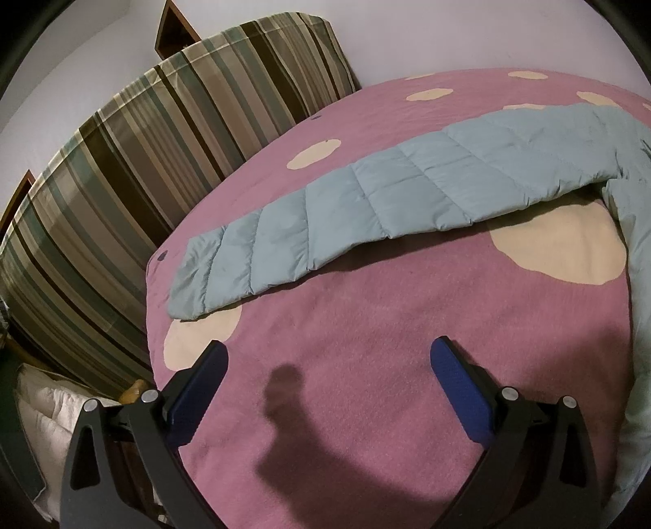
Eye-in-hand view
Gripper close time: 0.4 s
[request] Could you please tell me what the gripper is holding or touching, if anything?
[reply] The gripper does not appear to be holding anything; its jaws are open and empty.
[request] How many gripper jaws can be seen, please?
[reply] Two
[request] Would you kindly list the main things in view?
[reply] Pink spotted bedding, pale blue quilted item, striped cushioned panel, gripper jaws, white fabric
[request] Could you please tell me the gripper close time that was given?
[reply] 0.4 s
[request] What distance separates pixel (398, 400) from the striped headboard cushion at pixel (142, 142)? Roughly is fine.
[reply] Looks like 72 centimeters.
